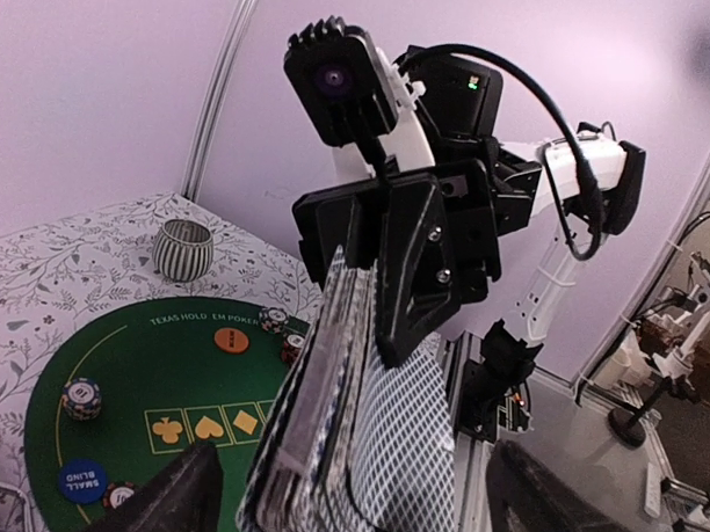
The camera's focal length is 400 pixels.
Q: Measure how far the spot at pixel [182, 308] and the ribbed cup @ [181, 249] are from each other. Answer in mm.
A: 90mm
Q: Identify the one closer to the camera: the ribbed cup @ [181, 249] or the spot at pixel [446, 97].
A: The spot at pixel [446, 97], it seems.
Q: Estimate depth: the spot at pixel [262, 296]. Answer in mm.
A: 653mm or so.
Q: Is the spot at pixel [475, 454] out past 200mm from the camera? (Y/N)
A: Y.
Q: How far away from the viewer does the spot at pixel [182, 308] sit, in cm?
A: The depth is 53.8cm.
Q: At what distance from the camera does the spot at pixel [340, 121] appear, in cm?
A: That's 15.7cm.
